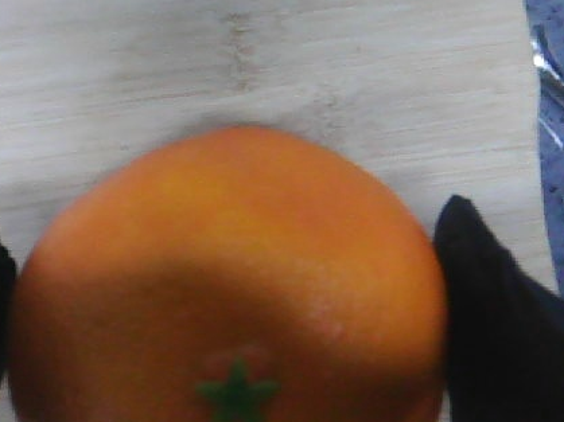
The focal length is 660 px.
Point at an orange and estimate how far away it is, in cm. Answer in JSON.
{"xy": [228, 319], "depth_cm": 8.8}
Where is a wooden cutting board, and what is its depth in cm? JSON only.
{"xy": [37, 10], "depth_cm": 15.3}
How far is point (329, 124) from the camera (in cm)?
15.4
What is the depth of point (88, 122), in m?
0.150
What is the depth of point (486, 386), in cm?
9.2
